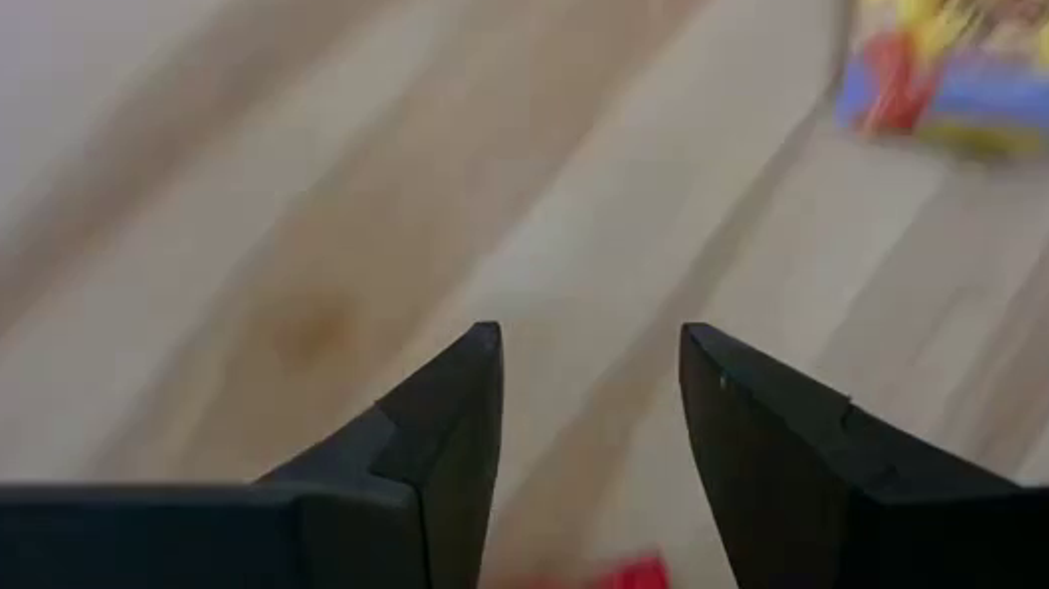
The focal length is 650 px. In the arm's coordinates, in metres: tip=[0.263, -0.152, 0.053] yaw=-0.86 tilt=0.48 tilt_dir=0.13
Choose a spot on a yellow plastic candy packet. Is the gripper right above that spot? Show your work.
Yellow plastic candy packet: pixel (1014, 2)
Where the gripper would land: (514, 321)
Gap right in the picture ≈ 0.137 m
Gap up in the picture ≈ 0.087 m
Picture right, in the arm's axes = (cos(yaw), sin(yaw)) = (cos(-0.86), sin(-0.86)) = (0.652, -0.758)
Picture up, in the arm's axes = (-sin(yaw), cos(yaw)) = (0.758, 0.652)
Move = gap right × picture right + gap up × picture up = 0.137 × (0.652, -0.758) + 0.087 × (0.758, 0.652) = (0.155, -0.047) m
New position = tip + move = (0.263, -0.152) + (0.155, -0.047) = (0.418, -0.199) m
Distance to move = √(0.155² + (-0.047)²) = 0.162 m
Lined up (within 0.02 m)? 0.162 ≥ 0.02, so no
